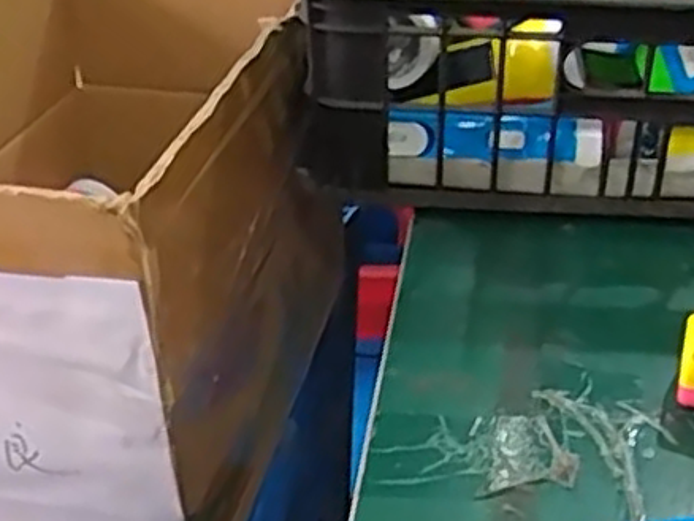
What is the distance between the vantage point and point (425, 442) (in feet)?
1.38

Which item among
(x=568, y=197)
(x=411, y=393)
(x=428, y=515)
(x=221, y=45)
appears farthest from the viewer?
(x=221, y=45)

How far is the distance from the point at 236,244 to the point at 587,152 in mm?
215

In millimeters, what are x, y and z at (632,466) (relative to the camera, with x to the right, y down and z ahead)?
(122, 88, 409)

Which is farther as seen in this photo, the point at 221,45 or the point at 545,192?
the point at 221,45

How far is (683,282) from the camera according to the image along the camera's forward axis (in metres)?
0.52

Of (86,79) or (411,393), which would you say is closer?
(411,393)

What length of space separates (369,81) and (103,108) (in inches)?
13.13

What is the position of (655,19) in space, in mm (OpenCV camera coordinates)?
(159, -124, 488)

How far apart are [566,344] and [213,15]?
0.40 meters

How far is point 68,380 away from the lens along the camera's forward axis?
47.9 centimetres

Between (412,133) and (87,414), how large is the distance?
23.7cm

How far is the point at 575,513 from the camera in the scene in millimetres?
387

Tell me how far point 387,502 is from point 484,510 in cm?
3.9

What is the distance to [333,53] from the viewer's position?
0.54 metres

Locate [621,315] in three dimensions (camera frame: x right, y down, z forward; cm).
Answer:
(14.2, 2.9, 49.5)

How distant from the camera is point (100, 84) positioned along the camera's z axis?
79.9cm

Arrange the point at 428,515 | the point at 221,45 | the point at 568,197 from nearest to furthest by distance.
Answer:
1. the point at 428,515
2. the point at 568,197
3. the point at 221,45

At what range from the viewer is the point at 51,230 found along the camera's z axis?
438 millimetres

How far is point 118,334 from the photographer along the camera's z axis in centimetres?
46.0

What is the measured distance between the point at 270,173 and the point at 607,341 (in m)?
0.23

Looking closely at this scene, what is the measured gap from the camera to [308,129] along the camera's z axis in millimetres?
585
